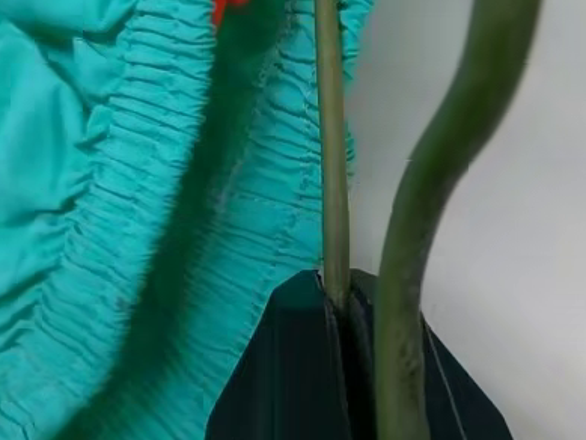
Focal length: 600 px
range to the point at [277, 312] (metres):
0.08
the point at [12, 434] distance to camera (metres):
0.09
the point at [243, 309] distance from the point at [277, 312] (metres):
0.02
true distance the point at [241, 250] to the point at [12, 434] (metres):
0.05
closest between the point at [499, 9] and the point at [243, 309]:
point at [499, 9]
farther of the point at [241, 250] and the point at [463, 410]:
point at [241, 250]
